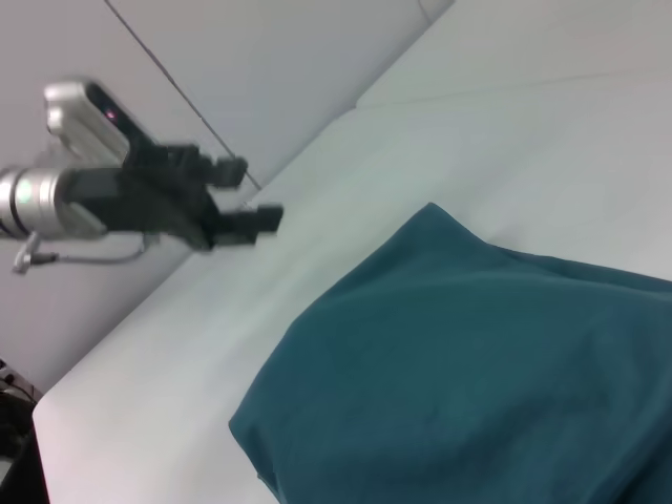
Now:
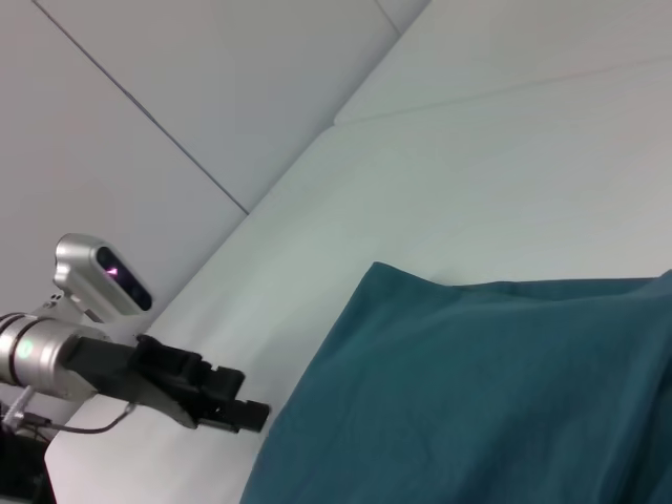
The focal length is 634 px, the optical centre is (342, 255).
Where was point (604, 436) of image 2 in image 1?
[621, 434]
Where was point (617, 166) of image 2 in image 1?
[651, 167]
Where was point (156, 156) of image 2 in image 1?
[173, 122]
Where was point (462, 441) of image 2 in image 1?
[469, 428]
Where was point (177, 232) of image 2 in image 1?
hidden
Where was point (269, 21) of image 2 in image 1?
out of view
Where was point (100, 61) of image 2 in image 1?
[126, 18]
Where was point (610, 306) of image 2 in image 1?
[636, 304]
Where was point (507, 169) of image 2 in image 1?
[534, 162]
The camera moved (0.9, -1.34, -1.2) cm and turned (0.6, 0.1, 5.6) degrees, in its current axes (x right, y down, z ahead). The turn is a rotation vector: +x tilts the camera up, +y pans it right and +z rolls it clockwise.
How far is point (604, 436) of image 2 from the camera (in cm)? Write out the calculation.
Match in image 1: (621, 434)
Lens distortion: small
Corrected for the turn = (621, 434) rotated by (-0.6, -0.1, -5.6) degrees = (637, 413)
Shift in x = 637 − 604 = 33 px
Pixels from centre = 637 − 342 = 295 px
Depth = (focal length × move right − pixels from centre × move ahead) / shift = (634 × 0.9 − 295 × (-1.2)) / 33 = (570.6 − (-354)) / 33 = 924.6 / 33 = 28.0 cm
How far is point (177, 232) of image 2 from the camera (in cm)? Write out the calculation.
Match in image 1: hidden, so can't triangulate
Depth by eye ≈ 91.6 cm
